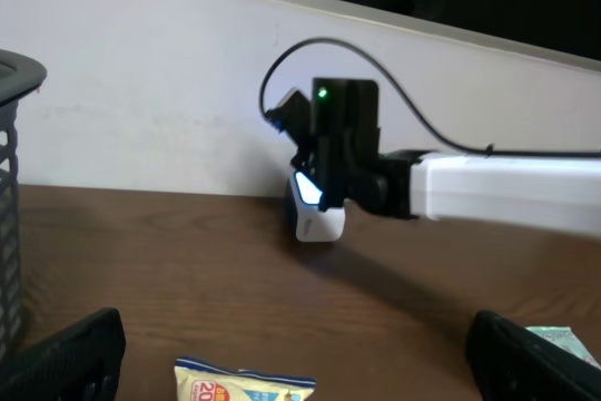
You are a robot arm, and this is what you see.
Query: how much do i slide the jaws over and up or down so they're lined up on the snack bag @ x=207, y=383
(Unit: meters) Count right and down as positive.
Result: (-0.075, +0.212)
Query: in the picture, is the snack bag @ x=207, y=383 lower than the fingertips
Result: yes
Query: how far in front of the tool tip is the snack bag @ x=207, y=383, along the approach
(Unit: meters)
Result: 0.142
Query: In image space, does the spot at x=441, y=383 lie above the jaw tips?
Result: no
